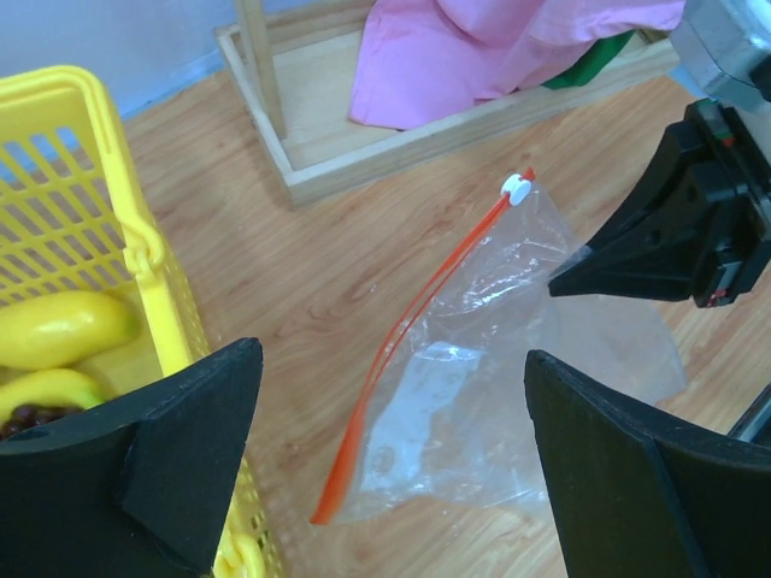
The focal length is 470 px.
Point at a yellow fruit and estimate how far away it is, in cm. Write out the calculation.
Position in the image: (54, 330)
Opposite edges: (59, 292), (73, 362)
Apparent size = √((73 - 59)² + (362 - 292)²) = 71 px
Real size ≈ 6.5 cm
Depth = focal length × real size / apparent size = 470 × 6.5 / 71 = 43.0 cm
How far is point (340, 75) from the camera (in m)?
0.595
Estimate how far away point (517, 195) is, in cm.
26.1
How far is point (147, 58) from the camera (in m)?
0.543
